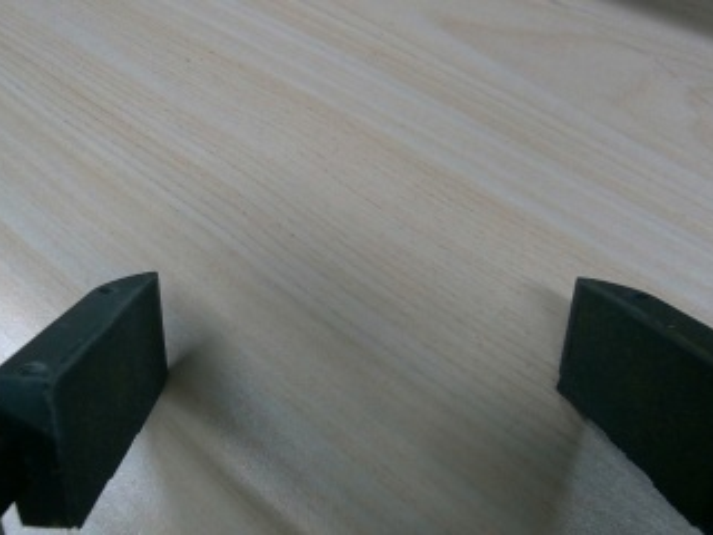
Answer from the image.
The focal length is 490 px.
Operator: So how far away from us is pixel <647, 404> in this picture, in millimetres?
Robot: Estimated at 81 millimetres.
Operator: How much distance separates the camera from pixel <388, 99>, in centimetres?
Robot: Approximately 17.3 centimetres.
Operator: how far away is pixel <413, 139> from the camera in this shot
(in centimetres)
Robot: Estimated at 16.5 centimetres.
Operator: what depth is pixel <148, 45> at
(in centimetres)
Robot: Somewhere near 17.8 centimetres.
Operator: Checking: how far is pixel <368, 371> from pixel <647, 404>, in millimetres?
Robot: approx 62 millimetres
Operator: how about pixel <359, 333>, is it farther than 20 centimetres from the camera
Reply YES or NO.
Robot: NO
